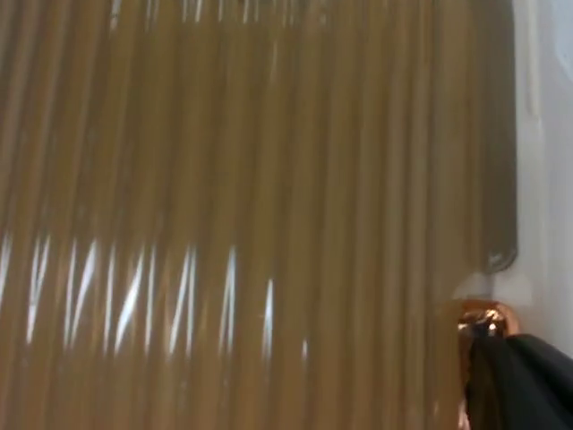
| the point at 518,391 depth value | 9.1cm |
| camera depth of the point at 512,394 | 9.0cm |
| farther item, the point at 543,414 vs the point at 505,357 | the point at 505,357 |
| the point at 541,412 depth from viewpoint | 8.4cm |
| the point at 543,414 to the point at 505,357 dist | 2.1cm |
| line length the point at 512,394 to the point at 541,412 | 0.7cm |
